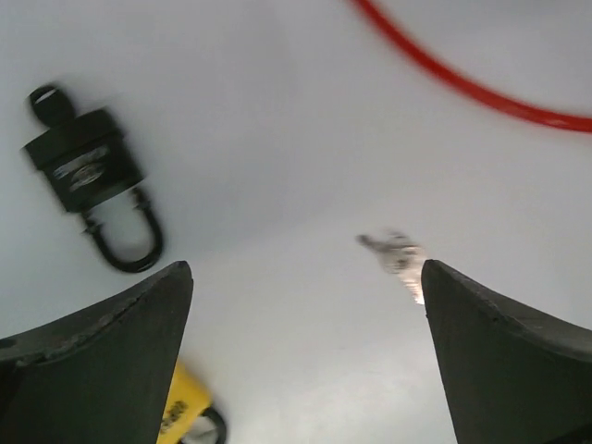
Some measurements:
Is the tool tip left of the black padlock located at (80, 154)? No
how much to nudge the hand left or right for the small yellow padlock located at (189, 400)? Left 7.3 cm
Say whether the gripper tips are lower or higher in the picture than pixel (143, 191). Lower
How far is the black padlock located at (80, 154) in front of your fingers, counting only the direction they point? Approx. 10.4 cm
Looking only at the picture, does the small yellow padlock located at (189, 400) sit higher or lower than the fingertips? Lower
